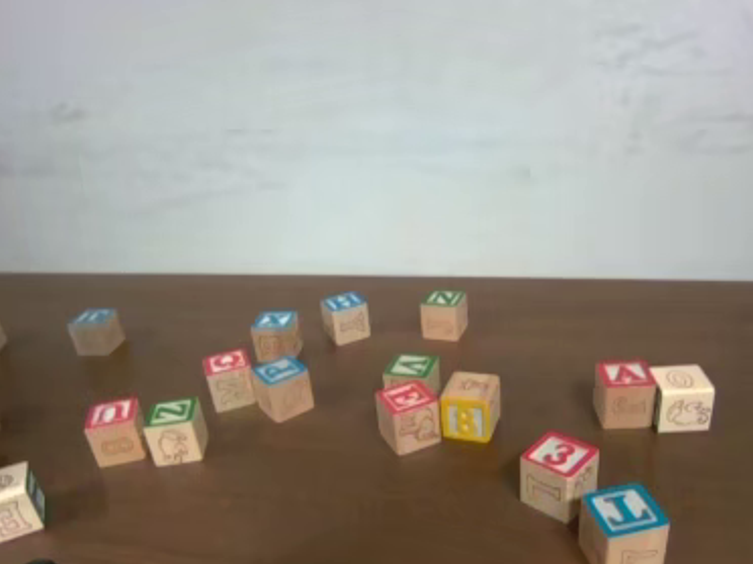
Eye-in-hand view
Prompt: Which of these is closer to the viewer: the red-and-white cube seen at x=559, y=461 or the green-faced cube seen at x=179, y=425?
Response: red-and-white cube

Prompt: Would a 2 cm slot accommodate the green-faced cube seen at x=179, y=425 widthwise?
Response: no

